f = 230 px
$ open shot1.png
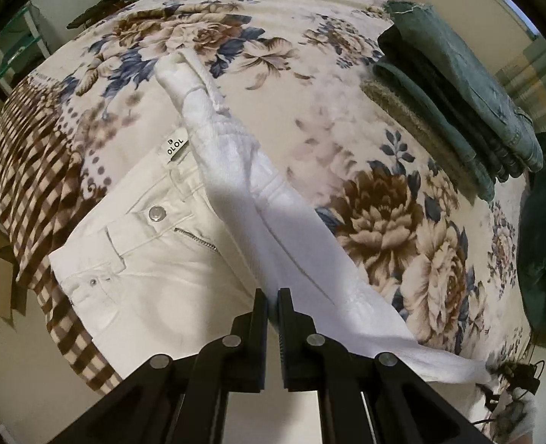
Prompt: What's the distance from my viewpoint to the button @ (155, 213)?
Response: Somewhere near 198mm.

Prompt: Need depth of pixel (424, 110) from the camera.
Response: About 285mm.

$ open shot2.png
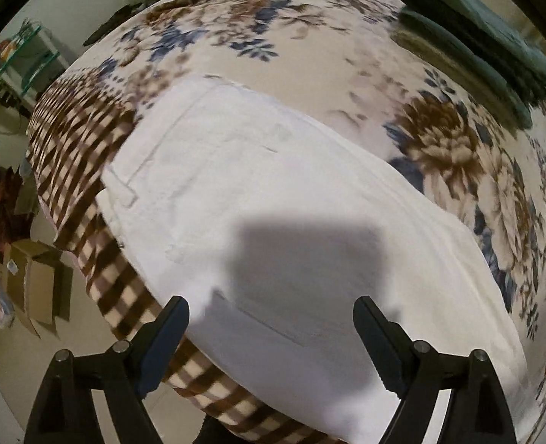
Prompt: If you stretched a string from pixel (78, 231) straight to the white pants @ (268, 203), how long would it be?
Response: My estimate is 218mm.

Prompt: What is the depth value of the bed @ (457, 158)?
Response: The depth is 215mm.

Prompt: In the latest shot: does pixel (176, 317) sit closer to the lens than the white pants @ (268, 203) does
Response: yes

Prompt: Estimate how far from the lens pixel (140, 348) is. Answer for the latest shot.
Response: That's 63mm.

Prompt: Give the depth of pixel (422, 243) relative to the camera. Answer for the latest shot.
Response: Maybe 181mm.

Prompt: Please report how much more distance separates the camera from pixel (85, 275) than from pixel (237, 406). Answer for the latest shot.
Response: About 34mm.

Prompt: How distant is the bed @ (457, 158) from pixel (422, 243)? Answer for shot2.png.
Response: Roughly 144mm.

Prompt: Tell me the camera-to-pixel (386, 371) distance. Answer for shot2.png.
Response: About 66mm from the camera.

